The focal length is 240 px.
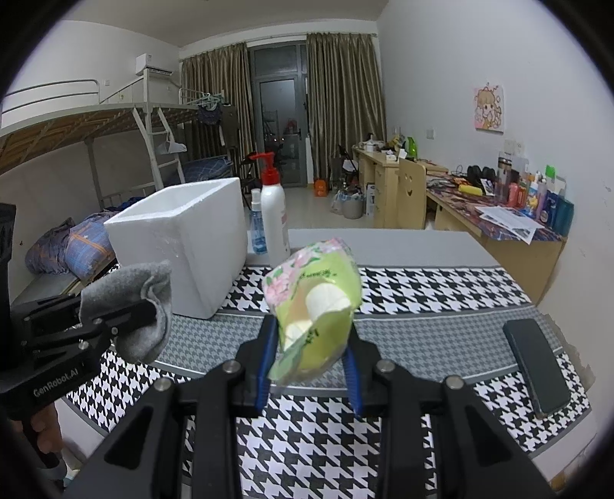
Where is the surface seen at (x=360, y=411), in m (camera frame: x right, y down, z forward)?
(0.018, 0.050, 0.066)

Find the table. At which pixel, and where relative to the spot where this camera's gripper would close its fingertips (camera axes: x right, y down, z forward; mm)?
(403,245), offset (203, -69, 342)

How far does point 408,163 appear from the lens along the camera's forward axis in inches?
40.97

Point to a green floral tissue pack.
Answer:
[315, 292]

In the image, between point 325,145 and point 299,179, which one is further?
point 299,179

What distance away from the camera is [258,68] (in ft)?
9.45

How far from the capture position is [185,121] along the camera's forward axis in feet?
9.36

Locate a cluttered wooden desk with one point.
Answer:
[517, 255]

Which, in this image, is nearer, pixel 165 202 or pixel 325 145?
pixel 165 202

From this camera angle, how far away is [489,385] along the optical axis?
0.595 feet

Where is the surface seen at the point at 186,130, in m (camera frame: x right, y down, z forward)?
(-2.127, -2.290, 3.262)

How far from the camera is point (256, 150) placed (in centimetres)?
358.8

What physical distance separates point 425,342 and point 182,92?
15.288 ft

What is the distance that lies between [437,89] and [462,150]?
0.68 meters

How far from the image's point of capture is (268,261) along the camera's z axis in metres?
0.44

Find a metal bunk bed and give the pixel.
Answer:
(96, 126)

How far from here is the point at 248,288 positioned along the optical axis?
375 millimetres

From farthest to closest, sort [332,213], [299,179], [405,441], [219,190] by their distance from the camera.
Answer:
1. [299,179]
2. [332,213]
3. [219,190]
4. [405,441]

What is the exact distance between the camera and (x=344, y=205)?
253.2 centimetres

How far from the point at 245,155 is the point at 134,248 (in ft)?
12.33

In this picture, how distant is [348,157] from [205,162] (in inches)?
85.73
